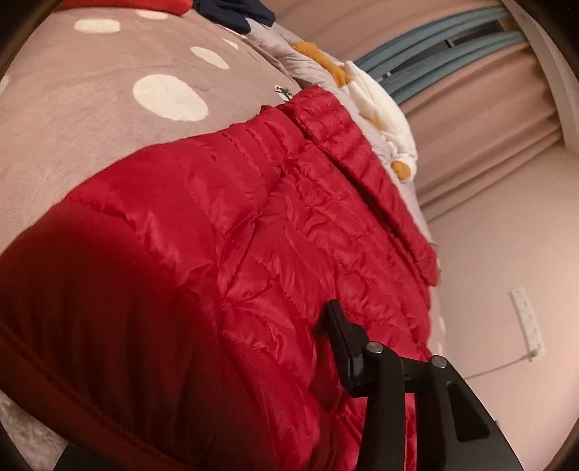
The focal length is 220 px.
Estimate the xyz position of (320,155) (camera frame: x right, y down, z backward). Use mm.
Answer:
(34, -99, -218)

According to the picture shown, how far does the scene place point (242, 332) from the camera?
0.088 m

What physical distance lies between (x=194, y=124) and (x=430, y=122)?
1532 millimetres

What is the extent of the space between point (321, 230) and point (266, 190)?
5.2 cm

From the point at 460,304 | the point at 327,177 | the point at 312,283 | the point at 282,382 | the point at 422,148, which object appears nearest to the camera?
the point at 282,382

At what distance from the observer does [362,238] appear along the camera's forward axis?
203 millimetres

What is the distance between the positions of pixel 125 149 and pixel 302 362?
148mm

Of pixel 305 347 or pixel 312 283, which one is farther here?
pixel 312 283

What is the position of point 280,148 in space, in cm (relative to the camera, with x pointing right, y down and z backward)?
(-0.6, -8.7, -17.8)

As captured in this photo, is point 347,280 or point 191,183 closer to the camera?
point 191,183

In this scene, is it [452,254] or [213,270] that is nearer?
[213,270]

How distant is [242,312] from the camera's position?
0.094 metres

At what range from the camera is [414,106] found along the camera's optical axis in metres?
1.027

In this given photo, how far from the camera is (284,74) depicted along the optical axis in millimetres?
449

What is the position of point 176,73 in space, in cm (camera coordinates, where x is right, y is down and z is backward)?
(-11.1, -17.5, -14.8)

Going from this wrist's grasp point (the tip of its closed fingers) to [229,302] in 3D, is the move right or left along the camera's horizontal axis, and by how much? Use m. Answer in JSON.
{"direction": "left", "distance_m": 0.025}

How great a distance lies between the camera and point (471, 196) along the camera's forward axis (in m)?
1.293

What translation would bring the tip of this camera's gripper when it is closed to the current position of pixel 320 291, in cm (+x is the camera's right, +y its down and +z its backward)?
(1.9, -1.0, -0.2)

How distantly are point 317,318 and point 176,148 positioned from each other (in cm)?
12.1

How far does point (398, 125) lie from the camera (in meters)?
0.706

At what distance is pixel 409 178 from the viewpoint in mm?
829

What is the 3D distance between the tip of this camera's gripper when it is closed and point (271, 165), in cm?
10.4

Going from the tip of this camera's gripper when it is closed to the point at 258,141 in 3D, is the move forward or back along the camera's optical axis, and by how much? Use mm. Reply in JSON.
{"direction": "forward", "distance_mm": 28}

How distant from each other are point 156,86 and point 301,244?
0.177m

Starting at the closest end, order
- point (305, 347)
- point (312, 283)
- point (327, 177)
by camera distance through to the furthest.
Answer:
point (305, 347) < point (312, 283) < point (327, 177)

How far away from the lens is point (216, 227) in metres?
0.103

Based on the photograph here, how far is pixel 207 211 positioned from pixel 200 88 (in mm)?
164
